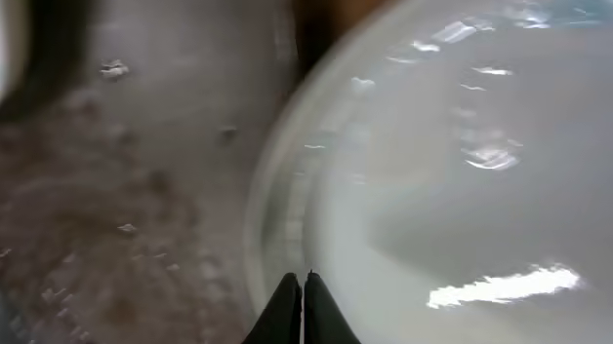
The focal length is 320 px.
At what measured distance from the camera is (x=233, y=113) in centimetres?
13.9

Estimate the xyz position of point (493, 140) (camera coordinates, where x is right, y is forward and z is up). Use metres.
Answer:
(0.071, 0.120, 0.012)

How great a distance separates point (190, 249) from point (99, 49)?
0.364 feet

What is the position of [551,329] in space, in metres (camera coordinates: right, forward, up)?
(0.107, 0.138, -0.069)

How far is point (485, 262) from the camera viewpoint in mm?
136

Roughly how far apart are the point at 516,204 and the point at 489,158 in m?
0.023

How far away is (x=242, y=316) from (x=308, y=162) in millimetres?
117

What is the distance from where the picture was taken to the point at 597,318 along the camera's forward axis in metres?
0.134

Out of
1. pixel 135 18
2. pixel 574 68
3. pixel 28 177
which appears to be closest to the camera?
pixel 574 68

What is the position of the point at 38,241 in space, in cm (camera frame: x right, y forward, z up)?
(-18.1, 20.9, -4.7)

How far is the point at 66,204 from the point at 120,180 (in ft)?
0.163

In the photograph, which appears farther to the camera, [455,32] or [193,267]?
[193,267]

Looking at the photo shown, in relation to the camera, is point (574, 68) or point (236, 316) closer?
point (574, 68)

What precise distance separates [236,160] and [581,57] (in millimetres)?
135

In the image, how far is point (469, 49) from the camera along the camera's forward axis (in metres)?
0.109

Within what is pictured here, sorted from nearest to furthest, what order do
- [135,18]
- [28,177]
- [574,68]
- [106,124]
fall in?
[574,68] → [135,18] → [106,124] → [28,177]

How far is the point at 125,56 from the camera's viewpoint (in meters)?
0.139

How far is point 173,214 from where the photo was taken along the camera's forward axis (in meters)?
0.171

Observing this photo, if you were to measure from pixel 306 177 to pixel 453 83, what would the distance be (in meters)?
0.066

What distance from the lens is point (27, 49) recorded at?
0.490 ft

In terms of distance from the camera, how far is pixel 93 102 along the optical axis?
153mm

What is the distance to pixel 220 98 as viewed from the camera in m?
0.138

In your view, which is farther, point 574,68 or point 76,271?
point 76,271
